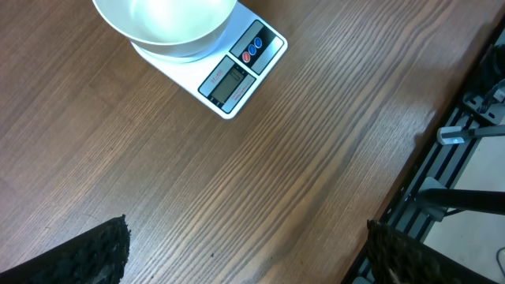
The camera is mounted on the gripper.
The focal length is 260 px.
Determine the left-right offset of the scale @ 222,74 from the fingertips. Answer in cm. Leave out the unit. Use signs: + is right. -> -4.3
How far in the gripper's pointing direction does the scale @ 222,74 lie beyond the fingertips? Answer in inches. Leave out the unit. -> 11.5
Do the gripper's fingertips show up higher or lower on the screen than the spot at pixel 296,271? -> higher
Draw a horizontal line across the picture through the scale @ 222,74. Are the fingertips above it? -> no
